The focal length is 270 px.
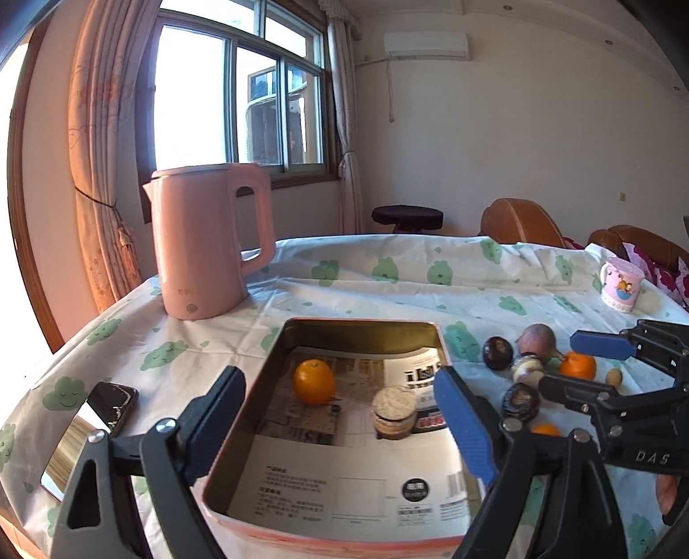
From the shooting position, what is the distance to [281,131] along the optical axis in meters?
1.653

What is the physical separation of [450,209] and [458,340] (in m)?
2.369

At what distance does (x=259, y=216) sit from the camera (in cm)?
37.7

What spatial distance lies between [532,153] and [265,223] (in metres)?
2.599

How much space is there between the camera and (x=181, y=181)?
0.285 meters

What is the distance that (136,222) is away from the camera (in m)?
0.782

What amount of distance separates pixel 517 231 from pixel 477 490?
142.8 centimetres

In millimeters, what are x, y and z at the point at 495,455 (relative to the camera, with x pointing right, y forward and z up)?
(45, 59, -51)

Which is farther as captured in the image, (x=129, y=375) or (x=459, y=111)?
(x=459, y=111)

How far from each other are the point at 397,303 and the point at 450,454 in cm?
22.2

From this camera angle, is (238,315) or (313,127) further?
(313,127)

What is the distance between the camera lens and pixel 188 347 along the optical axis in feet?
0.930

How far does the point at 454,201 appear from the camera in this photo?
232.9cm

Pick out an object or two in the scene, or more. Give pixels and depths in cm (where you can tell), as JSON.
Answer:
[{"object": "pink kettle", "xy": [208, 242], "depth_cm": 33.3}, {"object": "phone", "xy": [86, 432]}, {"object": "cloud-print tablecloth", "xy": [390, 277], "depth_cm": 44.1}, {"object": "pink mug", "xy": [621, 284]}, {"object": "pink rectangular tin", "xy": [279, 345], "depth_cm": 23.5}]

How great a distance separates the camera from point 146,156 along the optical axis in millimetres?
768

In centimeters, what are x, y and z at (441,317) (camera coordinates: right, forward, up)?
(12.3, 32.7, -4.7)

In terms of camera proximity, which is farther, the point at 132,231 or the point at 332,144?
the point at 332,144

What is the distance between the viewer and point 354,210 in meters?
2.382
